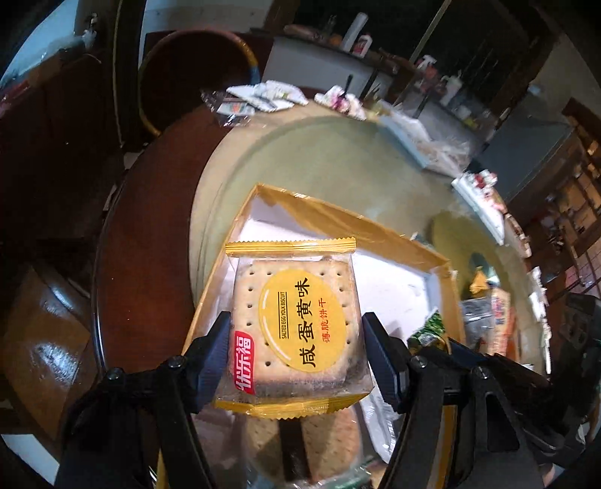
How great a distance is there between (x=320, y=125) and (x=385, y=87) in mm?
1094

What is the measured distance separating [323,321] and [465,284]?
1.044 ft

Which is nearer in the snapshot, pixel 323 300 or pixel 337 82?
pixel 323 300

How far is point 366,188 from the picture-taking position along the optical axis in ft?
1.180

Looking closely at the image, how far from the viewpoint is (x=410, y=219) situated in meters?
0.360

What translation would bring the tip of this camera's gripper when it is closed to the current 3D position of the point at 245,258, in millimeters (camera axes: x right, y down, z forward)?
(-30, -33, 0)

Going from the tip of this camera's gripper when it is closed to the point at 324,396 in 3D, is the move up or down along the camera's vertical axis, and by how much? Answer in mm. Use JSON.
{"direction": "down", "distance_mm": 28}

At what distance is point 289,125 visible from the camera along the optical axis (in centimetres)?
39.4

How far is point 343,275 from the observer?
12.4 centimetres

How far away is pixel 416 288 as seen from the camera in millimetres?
235

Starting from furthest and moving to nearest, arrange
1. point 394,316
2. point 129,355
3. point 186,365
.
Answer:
point 394,316 > point 129,355 > point 186,365

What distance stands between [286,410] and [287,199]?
158 mm

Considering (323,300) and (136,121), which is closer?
(323,300)

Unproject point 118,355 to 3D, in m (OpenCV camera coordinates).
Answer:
(-0.150, 0.084, 0.137)

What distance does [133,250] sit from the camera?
0.617 feet

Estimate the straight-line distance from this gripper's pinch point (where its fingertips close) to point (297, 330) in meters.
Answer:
0.027

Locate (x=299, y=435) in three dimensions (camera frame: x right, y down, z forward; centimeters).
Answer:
(0.1, 10.3, 10.4)

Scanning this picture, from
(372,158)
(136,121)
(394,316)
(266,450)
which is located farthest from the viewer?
(136,121)

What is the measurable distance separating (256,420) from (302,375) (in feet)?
0.160

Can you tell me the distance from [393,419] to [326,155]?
1.262ft

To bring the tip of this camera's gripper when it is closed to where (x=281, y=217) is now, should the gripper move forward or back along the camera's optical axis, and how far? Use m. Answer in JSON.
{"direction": "forward", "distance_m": 0.075}

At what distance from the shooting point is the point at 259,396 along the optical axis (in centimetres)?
8.7

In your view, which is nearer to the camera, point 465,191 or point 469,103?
point 465,191

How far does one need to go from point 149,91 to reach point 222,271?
1559 mm

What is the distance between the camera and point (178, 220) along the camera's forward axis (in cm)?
22.2

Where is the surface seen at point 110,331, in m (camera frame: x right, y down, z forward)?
(-0.163, 0.067, 0.143)

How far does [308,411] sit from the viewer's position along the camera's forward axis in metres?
0.086
